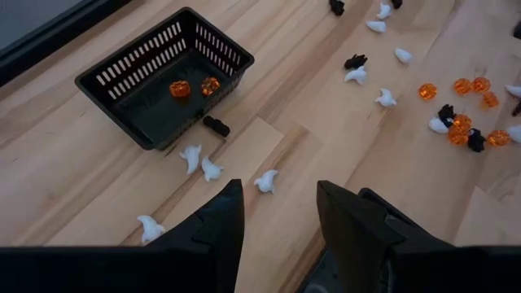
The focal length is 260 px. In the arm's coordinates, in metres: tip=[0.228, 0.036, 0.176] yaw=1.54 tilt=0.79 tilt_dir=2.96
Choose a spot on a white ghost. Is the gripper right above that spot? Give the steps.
White ghost: at (264, 181)
Spot straight below the gripper: (245, 240)
Offset right in the image ≈ 0.019 m
Offset up in the image ≈ 0.062 m
Image right, in the arm's axes = (cos(yaw), sin(yaw)) = (cos(1.54), sin(1.54)) = (0.031, 1.000)
Image up, in the arm's axes = (-sin(yaw), cos(yaw)) = (-1.000, 0.031)
Move = offset right × image right + offset up × image up = 0.019 × (0.031, 1.000) + 0.062 × (-1.000, 0.031) = (-0.061, 0.021) m
New position = tip + move = (0.228, 0.036) + (-0.061, 0.021) = (0.167, 0.057) m
Length of the move = √((-0.061)² + 0.021²) = 0.065 m
Lined up (within 0.02 m)? 0.065 ≥ 0.02, so no
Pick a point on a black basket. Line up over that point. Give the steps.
Black basket: at (183, 51)
Spot straight below the gripper: (245, 240)
Offset right in the image ≈ -0.090 m
Offset up in the image ≈ 0.234 m
Image right, in the arm's axes = (cos(yaw), sin(yaw)) = (cos(1.54), sin(1.54)) = (0.031, 1.000)
Image up, in the arm's axes = (-sin(yaw), cos(yaw)) = (-1.000, 0.031)
Move = offset right × image right + offset up × image up = -0.090 × (0.031, 1.000) + 0.234 × (-1.000, 0.031) = (-0.237, -0.083) m
New position = tip + move = (0.228, 0.036) + (-0.237, -0.083) = (-0.009, -0.047) m
Length of the move = √((-0.237)² + (-0.083)²) = 0.251 m
Lined up to begin with (within 0.02 m)? 0.251 ≥ 0.02, so no
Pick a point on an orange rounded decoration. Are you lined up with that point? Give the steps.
Orange rounded decoration: at (427, 90)
Spot straight below the gripper: (245, 240)
Offset right in the image ≈ 0.256 m
Offset up in the image ≈ 0.207 m
Image right, in the arm's axes = (cos(yaw), sin(yaw)) = (cos(1.54), sin(1.54)) = (0.031, 1.000)
Image up, in the arm's axes = (-sin(yaw), cos(yaw)) = (-1.000, 0.031)
Move = offset right × image right + offset up × image up = 0.256 × (0.031, 1.000) + 0.207 × (-1.000, 0.031) = (-0.199, 0.262) m
New position = tip + move = (0.228, 0.036) + (-0.199, 0.262) = (0.029, 0.298) m
Length of the move = √((-0.199)² + 0.262²) = 0.329 m
Lined up (within 0.02 m)? 0.329 ≥ 0.02, so no
